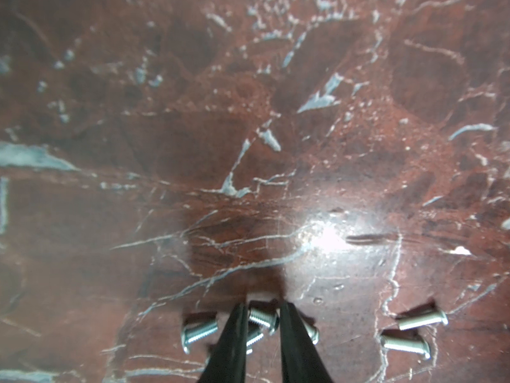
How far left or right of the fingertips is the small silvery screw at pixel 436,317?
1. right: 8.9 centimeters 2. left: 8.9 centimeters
1.
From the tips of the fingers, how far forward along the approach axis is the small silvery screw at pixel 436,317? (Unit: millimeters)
9 millimeters.
